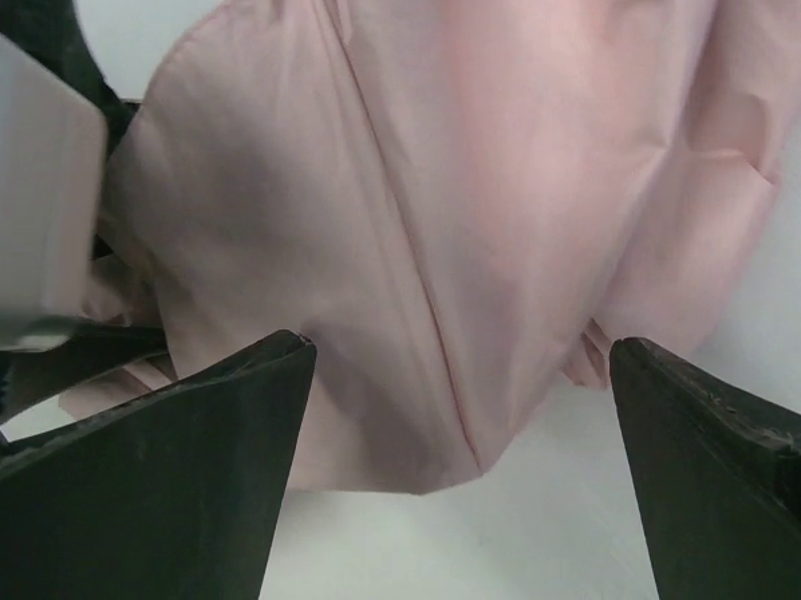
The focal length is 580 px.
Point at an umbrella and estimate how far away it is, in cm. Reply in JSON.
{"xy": [468, 185], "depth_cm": 15.2}
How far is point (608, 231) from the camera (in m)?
0.152
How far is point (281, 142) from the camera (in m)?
0.148
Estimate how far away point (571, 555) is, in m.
0.244
